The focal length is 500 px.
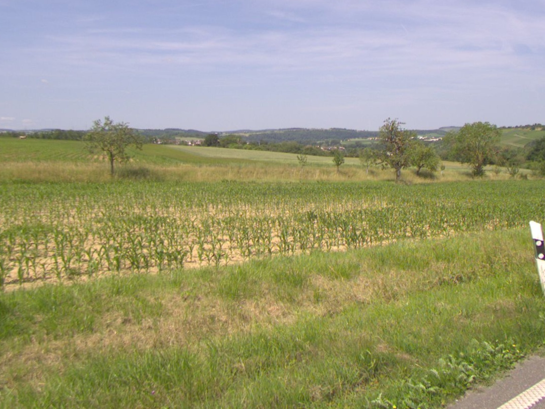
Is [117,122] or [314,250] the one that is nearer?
[314,250]

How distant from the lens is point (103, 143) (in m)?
38.3

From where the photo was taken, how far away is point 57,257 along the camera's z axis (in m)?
9.64

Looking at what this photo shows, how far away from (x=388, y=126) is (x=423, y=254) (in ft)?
136

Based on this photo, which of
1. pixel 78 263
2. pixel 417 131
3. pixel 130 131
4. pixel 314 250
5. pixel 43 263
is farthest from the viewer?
pixel 417 131

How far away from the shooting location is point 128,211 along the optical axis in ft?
53.4

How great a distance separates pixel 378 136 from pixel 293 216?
124ft

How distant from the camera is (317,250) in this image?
387 inches

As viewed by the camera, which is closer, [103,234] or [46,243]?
[46,243]

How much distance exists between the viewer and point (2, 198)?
19284 mm

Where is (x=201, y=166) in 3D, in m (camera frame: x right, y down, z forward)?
(-6.65, -3.51, 47.11)

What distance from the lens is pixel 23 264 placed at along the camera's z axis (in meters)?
8.92

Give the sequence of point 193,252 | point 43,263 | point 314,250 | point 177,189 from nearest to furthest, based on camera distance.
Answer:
point 43,263 < point 314,250 < point 193,252 < point 177,189

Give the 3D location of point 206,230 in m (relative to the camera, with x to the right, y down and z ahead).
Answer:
(-1.56, 0.58, 11.98)

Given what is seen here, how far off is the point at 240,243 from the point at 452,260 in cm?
472

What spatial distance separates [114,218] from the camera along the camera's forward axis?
13919 millimetres

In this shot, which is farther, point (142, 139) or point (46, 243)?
point (142, 139)

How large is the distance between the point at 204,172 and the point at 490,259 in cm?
3963

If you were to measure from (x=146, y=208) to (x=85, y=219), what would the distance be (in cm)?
530

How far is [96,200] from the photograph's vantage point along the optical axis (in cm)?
1887

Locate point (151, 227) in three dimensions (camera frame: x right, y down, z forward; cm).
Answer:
(-302, 54, 1258)

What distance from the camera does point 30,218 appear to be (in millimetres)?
13798

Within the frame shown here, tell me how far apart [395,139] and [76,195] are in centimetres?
3661
